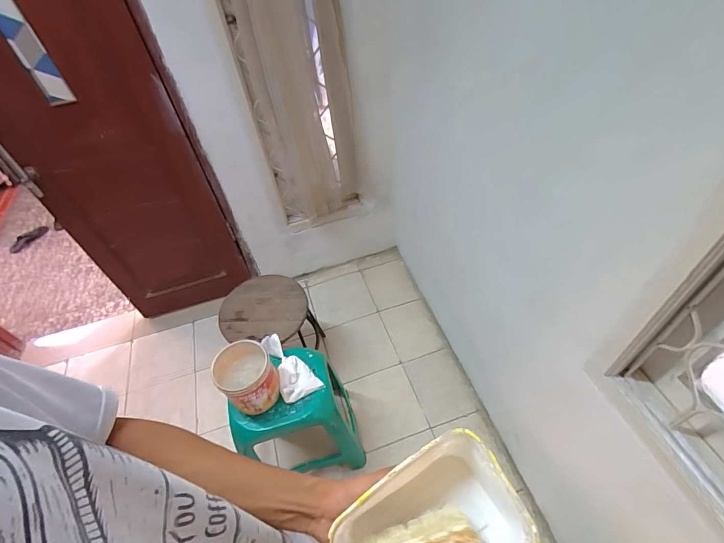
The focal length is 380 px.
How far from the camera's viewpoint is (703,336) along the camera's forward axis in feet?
1.966

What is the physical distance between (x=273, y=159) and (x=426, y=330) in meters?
1.025

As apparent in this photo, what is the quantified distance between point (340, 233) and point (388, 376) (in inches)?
28.62

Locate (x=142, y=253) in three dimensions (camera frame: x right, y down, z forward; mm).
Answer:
(-1013, -81, 1737)

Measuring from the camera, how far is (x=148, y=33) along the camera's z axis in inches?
48.74

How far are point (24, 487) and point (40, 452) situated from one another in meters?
0.027

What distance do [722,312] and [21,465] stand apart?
2.729ft

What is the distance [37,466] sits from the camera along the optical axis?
229 millimetres

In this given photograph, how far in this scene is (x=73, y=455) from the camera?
254mm

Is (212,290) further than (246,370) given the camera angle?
Yes

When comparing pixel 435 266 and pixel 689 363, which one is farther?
pixel 435 266

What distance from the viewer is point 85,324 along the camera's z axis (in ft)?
6.749

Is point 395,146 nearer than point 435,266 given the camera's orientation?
Yes

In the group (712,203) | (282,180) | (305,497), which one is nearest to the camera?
(305,497)

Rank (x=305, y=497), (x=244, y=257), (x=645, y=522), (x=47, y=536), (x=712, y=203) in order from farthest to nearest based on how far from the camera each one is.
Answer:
(x=244, y=257) → (x=645, y=522) → (x=712, y=203) → (x=305, y=497) → (x=47, y=536)

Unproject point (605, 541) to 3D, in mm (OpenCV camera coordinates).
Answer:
(722, 801, 1116)

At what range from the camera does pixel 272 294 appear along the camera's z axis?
1.409 m

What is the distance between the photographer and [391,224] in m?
1.897

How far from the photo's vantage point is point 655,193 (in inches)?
50.33

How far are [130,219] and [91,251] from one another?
0.828ft

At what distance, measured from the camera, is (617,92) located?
3.964 ft

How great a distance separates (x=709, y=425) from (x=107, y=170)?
1.940m

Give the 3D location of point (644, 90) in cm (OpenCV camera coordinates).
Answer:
(89.3, -57.2, 119.0)
